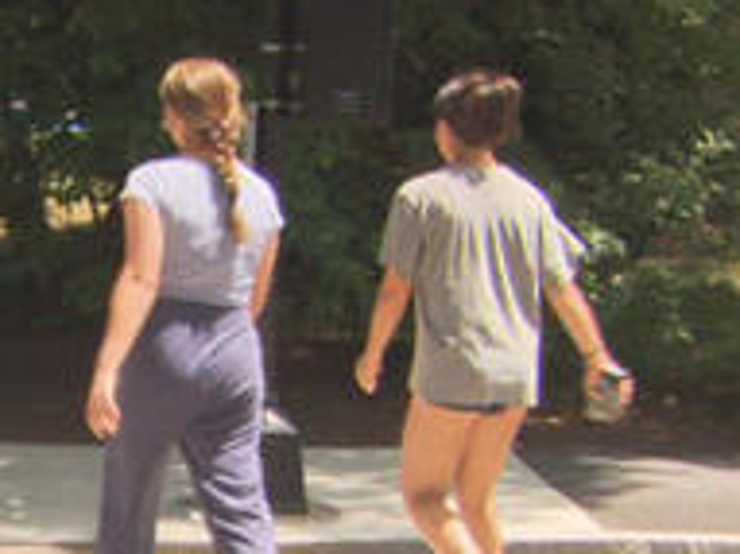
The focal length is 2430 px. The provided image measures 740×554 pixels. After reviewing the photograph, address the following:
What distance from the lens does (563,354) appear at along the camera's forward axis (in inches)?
554

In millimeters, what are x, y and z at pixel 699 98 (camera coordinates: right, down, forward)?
(1810, -986, 13823)

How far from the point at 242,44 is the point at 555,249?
498cm

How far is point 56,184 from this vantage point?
12.8 m

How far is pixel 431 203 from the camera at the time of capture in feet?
25.9

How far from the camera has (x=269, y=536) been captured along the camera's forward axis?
7218 mm

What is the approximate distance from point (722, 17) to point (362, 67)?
354cm

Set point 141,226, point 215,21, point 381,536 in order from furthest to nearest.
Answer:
point 215,21
point 381,536
point 141,226

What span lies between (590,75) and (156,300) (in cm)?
671

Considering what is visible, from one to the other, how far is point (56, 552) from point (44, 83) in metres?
3.82

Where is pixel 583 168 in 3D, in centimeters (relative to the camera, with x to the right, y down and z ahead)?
(116, -60, 1364)

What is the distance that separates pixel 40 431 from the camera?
12.7 meters

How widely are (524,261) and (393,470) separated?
4121 mm

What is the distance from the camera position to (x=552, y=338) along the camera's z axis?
13880 mm

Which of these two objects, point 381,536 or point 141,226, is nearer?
point 141,226

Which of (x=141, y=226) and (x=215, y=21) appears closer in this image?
(x=141, y=226)

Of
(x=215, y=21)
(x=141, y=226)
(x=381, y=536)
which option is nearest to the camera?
(x=141, y=226)

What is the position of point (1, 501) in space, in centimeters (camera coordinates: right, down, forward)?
(-164, 101, 1078)

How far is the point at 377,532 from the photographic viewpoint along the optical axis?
10.5 meters

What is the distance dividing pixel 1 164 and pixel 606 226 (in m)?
3.28

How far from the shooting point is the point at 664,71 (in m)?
13.7

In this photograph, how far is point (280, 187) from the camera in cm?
1196

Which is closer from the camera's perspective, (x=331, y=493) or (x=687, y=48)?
(x=331, y=493)
